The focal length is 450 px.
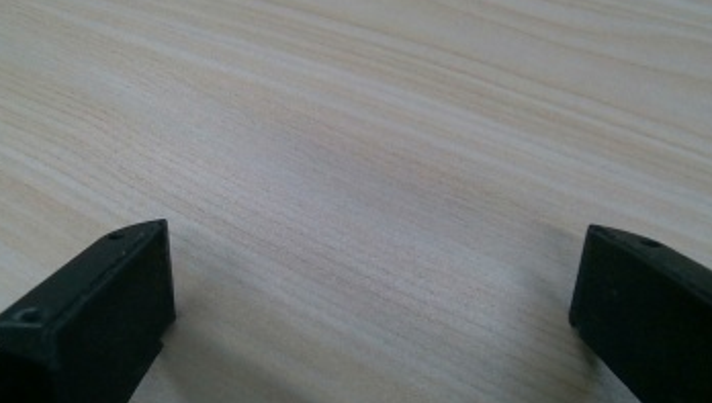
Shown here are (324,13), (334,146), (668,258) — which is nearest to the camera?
(668,258)

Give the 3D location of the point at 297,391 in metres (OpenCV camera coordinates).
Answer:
(-0.012, 0.040, 0.091)

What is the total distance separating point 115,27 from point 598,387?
16.5cm

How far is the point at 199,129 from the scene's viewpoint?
121 mm

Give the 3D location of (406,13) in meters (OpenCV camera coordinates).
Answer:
(0.016, -0.062, 0.148)

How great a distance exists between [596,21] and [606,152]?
0.05 m

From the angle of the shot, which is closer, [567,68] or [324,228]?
[324,228]

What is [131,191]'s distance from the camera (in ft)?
0.36

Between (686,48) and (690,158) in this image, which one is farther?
(686,48)

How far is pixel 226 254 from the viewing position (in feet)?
0.34

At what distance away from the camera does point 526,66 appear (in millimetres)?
139

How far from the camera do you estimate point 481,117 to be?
129 millimetres

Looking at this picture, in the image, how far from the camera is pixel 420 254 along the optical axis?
0.11 metres

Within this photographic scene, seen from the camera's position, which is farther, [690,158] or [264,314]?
[690,158]

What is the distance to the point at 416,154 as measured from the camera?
0.397ft

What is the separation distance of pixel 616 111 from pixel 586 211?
0.04m

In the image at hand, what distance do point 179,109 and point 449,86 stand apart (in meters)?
0.08

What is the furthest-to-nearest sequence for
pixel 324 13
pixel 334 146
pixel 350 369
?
pixel 324 13
pixel 334 146
pixel 350 369

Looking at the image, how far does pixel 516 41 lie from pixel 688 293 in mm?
101

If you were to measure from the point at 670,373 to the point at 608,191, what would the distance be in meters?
0.06

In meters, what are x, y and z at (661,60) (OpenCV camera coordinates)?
(0.094, -0.044, 0.143)

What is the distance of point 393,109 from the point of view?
0.420ft

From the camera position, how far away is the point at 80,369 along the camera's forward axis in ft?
0.19
